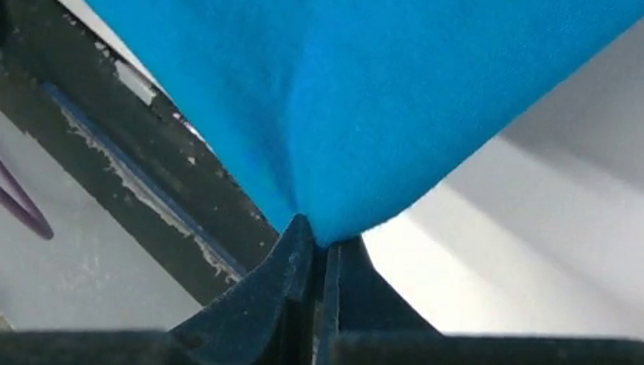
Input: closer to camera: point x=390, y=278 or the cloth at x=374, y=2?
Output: the cloth at x=374, y=2
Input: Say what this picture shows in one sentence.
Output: A close-up view of a dark gripper holding a piece of bright blue cloth above a white surface and a scuffed dark strip.
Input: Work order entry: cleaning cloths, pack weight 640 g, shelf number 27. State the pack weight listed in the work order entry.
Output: The listed pack weight is 640 g.
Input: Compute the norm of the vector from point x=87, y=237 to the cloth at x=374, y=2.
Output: 13.4 inches
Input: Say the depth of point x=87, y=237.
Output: 16.8 inches
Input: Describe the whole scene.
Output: A dark gripper at the bottom of the view is pinching a bright blue piece of fabric that spreads across the top. Behind it are a white surface on the right and a worn, dark strip with chipped edges running diagonally on the left. Part of a thin purple object shows at the left edge, over a grey surface.
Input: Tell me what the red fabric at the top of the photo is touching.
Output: The fabric is blue, not red; it's touching the dark gripper jaws.
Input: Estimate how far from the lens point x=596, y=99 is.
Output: 6.1 inches
